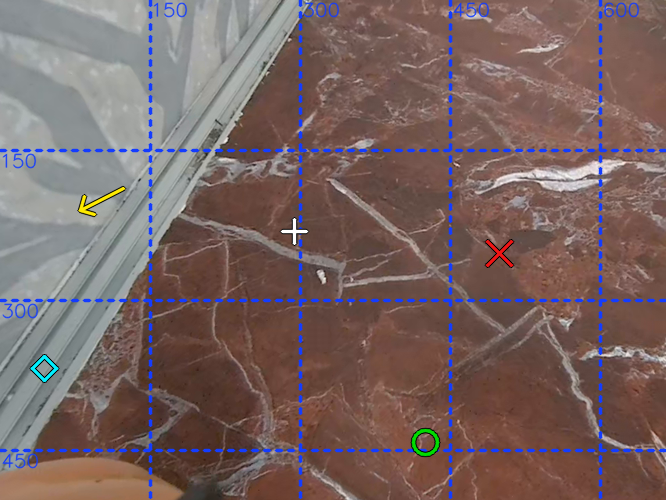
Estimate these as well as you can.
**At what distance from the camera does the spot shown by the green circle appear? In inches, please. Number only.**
10.1

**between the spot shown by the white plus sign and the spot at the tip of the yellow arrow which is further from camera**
spot at the tip of the yellow arrow

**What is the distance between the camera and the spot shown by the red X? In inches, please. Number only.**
11.5

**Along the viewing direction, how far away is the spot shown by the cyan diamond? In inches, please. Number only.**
14.3

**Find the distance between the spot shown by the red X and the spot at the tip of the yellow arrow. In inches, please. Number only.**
10.9

